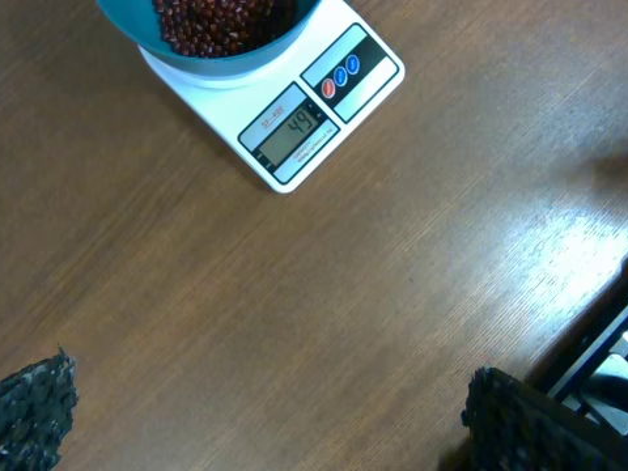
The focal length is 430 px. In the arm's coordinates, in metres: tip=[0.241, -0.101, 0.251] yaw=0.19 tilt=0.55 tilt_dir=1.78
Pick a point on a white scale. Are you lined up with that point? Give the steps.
White scale: pixel (284, 111)
Where the gripper would land: (280, 306)
Error right in the picture ≈ 0.002 m
Error up in the picture ≈ 0.158 m
Picture right, in the arm's axes = (cos(yaw), sin(yaw)) = (cos(0.19), sin(0.19)) = (0.982, 0.189)
Picture up, in the arm's axes = (-sin(yaw), cos(yaw)) = (-0.189, 0.982)
Move = error right · picture right + error up · picture up = 0.002 · (0.982, 0.189) + 0.158 · (-0.189, 0.982) = (-0.028, 0.156) m
Target = tip + move = (0.241, -0.101) + (-0.028, 0.156) = (0.213, 0.055) m
Length of the move = √((-0.028)² + 0.156²) = 0.158 m
Lined up (within 0.02 m)? 0.158 ≥ 0.02, so no
